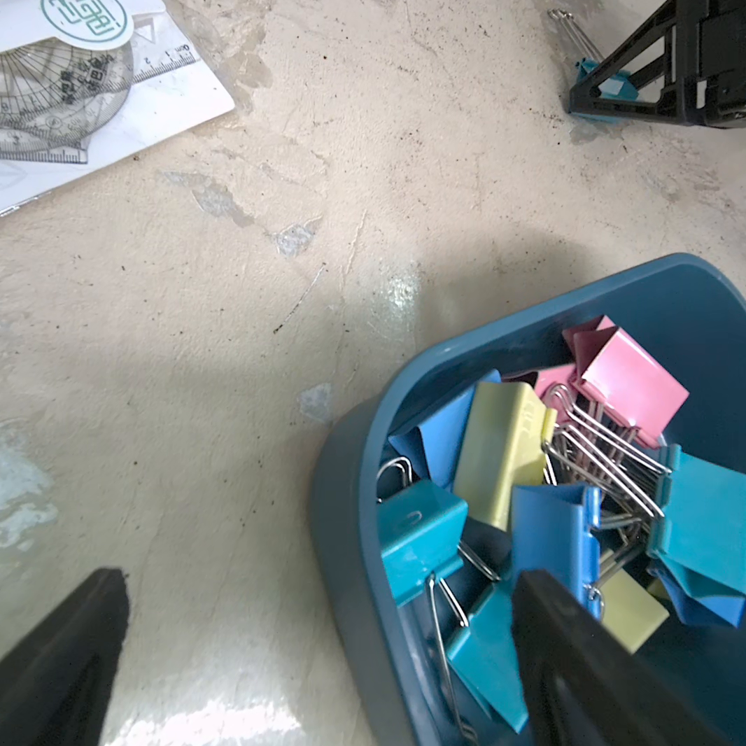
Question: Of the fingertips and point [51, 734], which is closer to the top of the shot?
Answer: The fingertips

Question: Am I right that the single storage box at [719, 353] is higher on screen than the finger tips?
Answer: Yes

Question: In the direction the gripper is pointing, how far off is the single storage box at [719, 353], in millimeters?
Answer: 139 millimeters

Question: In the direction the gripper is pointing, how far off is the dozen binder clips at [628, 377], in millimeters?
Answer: 119 millimeters

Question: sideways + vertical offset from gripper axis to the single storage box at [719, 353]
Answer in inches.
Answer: 7.5 inches to the right; 1.1 inches down

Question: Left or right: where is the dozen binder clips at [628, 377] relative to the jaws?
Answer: Right

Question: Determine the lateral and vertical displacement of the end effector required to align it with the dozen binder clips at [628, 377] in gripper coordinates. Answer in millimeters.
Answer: 136 millimeters to the right; 28 millimeters down

